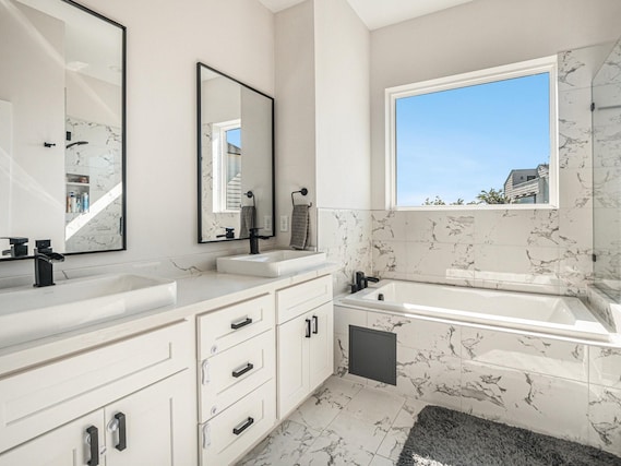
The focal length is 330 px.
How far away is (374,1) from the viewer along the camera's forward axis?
278cm

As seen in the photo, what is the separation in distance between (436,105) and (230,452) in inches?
121

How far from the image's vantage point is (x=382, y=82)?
126 inches

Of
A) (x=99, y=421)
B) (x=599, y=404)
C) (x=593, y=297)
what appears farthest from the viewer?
(x=593, y=297)

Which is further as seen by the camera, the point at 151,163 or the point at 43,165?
the point at 151,163

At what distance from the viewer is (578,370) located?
67.7 inches

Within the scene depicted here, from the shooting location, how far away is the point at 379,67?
322 cm

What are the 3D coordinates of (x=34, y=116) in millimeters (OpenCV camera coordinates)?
(-1077, -457, 1351)

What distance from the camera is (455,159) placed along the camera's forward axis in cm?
299

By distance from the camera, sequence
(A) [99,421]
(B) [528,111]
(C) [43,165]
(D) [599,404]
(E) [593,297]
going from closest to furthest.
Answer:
(A) [99,421] < (C) [43,165] < (D) [599,404] < (E) [593,297] < (B) [528,111]

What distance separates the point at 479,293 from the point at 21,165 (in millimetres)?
2947

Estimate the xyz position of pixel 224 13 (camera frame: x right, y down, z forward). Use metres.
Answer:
(-0.56, -1.43, 2.21)

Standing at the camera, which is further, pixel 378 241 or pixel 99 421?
pixel 378 241

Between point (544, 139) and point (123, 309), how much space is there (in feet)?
10.0

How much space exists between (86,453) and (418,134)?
3165 millimetres

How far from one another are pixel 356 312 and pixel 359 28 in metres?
2.55

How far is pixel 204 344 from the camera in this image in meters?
1.33

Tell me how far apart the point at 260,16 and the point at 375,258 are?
225cm

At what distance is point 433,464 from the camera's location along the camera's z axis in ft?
5.30

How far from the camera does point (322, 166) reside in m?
2.53

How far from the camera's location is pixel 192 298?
1.37m

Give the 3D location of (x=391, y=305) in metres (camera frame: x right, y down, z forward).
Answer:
(0.57, 0.50, 2.31)

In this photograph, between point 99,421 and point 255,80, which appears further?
point 255,80
